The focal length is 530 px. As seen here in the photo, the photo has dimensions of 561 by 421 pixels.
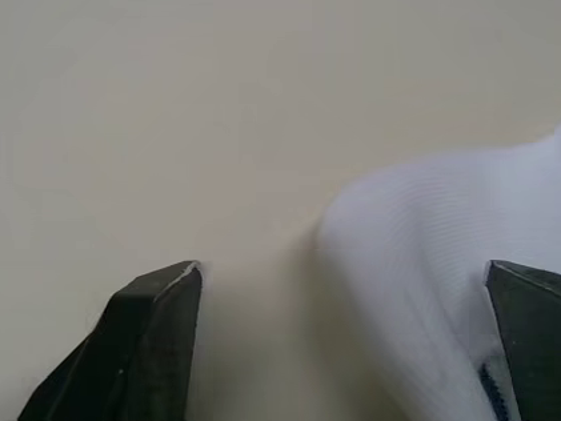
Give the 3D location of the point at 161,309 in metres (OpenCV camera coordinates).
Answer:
(-0.017, 0.014, 0.076)

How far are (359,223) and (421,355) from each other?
0.028 metres

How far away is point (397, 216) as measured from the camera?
98 mm

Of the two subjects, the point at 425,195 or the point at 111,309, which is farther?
the point at 425,195

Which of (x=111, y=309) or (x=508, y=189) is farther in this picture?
(x=508, y=189)

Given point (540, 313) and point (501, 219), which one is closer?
point (540, 313)

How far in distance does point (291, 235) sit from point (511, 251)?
46mm

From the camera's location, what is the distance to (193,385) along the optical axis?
0.099 m

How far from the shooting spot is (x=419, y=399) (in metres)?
0.082

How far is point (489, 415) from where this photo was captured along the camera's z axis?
0.080 metres

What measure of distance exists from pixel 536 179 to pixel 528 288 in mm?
43

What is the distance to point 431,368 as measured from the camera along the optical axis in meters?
0.083

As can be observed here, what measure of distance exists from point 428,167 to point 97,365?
0.074 meters

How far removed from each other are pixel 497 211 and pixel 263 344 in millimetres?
54

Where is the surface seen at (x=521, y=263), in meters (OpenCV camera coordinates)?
(0.047, 0.010, 0.102)

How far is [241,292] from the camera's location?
0.110 m

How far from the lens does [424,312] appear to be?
0.291ft

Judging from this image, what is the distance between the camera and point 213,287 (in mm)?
111

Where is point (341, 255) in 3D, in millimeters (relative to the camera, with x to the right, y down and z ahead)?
(12, 9, 103)

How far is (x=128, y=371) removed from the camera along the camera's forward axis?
0.210 feet
